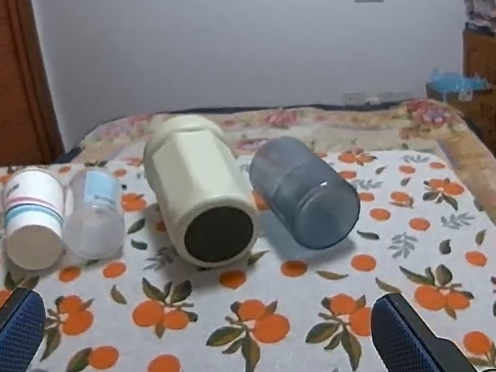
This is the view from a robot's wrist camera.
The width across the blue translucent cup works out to 6.1 centimetres.
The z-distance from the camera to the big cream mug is 29.2 centimetres.
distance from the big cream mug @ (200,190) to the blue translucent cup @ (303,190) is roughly 8.1 centimetres
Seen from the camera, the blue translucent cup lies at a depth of 30.5 centimetres.
